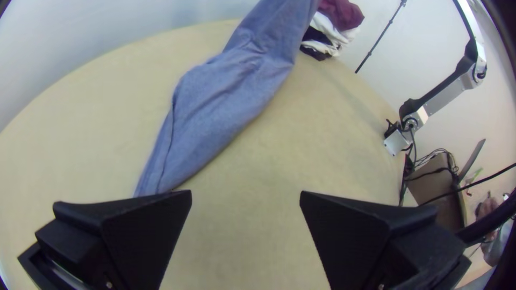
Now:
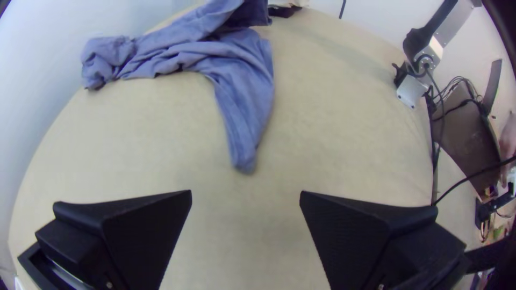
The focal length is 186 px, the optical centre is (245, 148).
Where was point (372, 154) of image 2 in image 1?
[357, 173]
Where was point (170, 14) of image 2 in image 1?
[222, 16]
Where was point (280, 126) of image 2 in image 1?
[303, 134]
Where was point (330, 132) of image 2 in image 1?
[334, 149]
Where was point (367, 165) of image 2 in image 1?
[354, 178]
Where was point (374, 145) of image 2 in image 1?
[360, 168]
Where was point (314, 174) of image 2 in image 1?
[320, 170]
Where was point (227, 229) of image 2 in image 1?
[260, 187]
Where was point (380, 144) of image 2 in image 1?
[364, 169]
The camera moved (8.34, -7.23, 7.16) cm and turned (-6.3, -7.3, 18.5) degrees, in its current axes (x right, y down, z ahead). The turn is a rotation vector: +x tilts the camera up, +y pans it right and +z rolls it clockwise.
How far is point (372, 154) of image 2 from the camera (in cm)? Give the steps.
Match in image 1: (357, 173)
Lens distortion: too large to triangulate
Estimated depth ~ 21.6 cm
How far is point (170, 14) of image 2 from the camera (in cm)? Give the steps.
Match in image 1: (222, 16)
Lens distortion: too large to triangulate
Estimated depth ~ 54.5 cm
